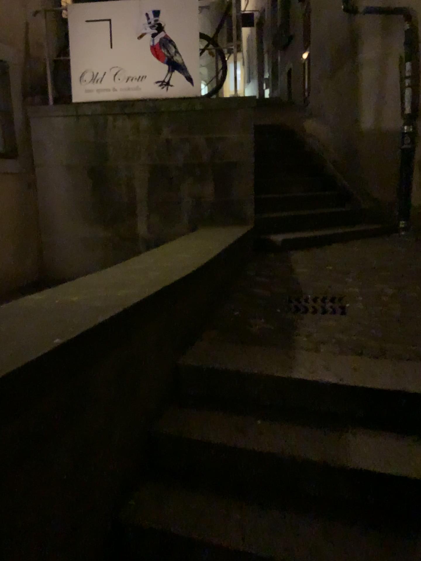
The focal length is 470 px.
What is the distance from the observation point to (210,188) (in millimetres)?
4555

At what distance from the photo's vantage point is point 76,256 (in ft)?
15.7

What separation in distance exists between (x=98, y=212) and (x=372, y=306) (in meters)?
2.93

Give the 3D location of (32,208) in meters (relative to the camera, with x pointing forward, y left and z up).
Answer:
(4.61, 1.74, 0.65)

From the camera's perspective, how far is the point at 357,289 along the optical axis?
3.21 meters

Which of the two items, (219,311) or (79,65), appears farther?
(79,65)

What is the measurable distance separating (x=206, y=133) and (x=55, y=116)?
148 cm

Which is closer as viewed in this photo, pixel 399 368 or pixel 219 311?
pixel 399 368

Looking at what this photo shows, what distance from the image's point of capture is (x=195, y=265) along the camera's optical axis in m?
2.46

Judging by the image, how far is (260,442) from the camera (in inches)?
68.6

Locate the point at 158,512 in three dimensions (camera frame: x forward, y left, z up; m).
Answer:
(1.62, 0.18, -0.83)

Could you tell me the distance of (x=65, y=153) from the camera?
4.60 meters

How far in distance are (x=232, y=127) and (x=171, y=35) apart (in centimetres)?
104

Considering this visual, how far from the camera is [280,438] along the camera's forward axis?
1.75 metres

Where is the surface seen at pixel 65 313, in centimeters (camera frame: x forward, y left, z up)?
(157, 48, -13)

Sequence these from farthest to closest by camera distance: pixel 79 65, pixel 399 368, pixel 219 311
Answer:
pixel 79 65 > pixel 219 311 > pixel 399 368

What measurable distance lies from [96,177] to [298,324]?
9.52 feet

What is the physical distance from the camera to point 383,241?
15.6ft

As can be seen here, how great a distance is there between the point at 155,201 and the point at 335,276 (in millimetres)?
1977

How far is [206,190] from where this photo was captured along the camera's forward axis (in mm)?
4562

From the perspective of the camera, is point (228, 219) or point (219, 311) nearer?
point (219, 311)

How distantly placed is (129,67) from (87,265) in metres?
1.98

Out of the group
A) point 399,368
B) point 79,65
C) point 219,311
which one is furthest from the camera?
point 79,65
